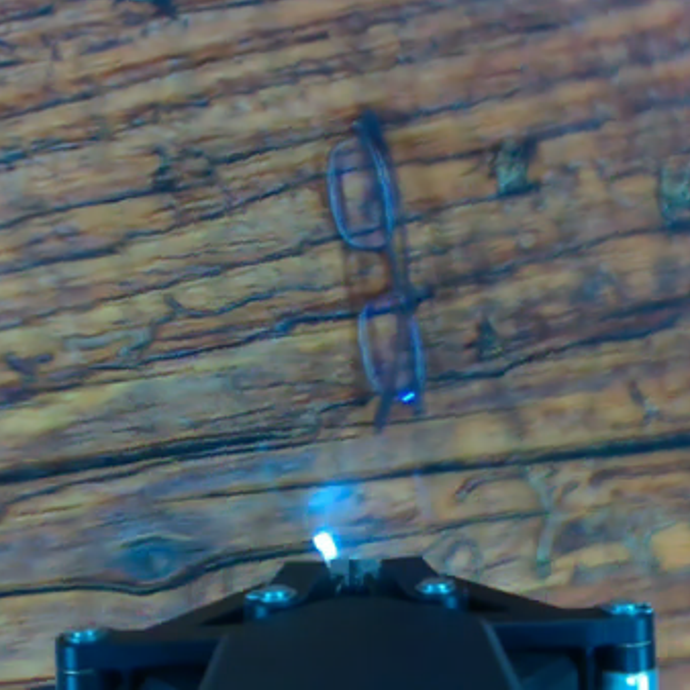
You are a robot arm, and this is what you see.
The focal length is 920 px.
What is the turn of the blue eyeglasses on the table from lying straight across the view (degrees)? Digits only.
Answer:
79
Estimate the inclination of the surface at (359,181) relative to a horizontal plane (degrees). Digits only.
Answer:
1
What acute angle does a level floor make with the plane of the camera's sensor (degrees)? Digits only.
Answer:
4
